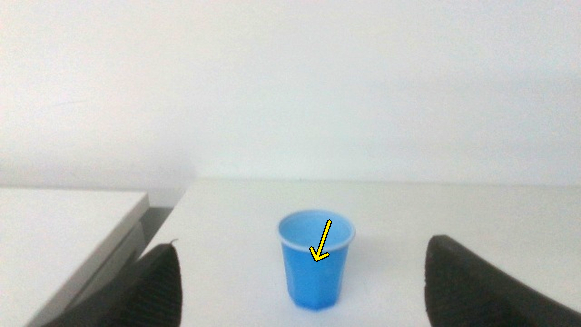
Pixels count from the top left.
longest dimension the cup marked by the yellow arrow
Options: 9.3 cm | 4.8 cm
9.3 cm
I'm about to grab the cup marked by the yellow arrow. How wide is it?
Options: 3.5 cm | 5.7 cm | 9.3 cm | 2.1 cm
5.7 cm
